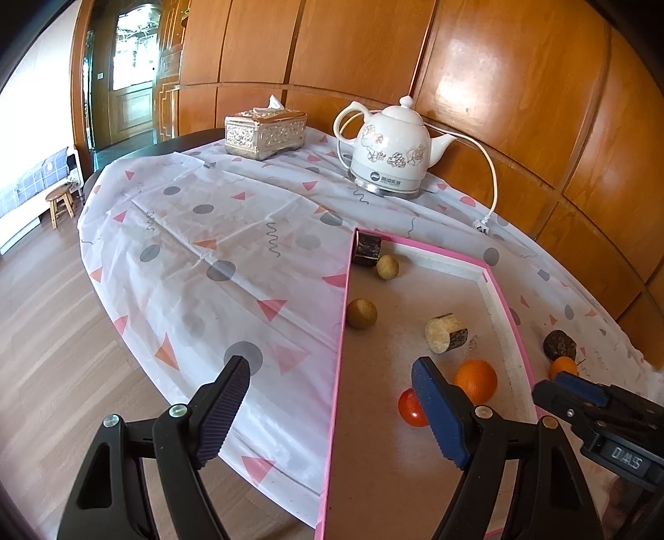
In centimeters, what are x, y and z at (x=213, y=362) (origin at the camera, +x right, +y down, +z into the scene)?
(-8.9, 5.6, 17.5)

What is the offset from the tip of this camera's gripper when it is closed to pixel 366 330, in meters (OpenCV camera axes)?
(0.032, 0.000, 0.088)

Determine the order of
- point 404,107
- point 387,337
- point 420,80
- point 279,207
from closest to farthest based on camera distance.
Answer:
point 387,337 < point 279,207 < point 404,107 < point 420,80

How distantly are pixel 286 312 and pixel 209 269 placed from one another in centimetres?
9.3

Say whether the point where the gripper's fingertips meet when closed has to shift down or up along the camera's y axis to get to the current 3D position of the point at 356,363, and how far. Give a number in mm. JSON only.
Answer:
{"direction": "down", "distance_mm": 23}

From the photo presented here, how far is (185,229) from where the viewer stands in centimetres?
27.4

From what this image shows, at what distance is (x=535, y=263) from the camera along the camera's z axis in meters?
0.40

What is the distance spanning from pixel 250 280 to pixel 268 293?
2.4cm

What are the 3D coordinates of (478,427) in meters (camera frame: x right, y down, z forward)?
(0.048, 0.045, 0.064)

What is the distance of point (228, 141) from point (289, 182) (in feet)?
0.75

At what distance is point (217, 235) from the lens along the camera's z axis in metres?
0.28

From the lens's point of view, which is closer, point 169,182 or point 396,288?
point 396,288

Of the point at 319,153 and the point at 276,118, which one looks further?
the point at 319,153

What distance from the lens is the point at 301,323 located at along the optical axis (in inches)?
8.38

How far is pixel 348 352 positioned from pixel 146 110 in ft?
14.06

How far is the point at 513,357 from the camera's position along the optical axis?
0.676 ft

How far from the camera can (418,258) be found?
29.5 cm

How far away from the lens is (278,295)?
0.753 feet

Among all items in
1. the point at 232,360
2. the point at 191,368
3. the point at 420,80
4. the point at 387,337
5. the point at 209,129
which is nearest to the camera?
the point at 232,360

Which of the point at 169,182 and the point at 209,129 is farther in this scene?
the point at 209,129

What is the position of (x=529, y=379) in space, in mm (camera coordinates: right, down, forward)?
(188, 84, 174)

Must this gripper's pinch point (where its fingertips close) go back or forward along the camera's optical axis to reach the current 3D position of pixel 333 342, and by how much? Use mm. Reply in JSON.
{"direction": "forward", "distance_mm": 76}

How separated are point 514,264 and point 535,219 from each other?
0.20 m

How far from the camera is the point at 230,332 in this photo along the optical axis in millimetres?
194

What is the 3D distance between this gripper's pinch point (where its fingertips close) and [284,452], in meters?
0.08

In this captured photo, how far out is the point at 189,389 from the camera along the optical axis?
0.17m

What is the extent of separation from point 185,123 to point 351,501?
141.0 cm
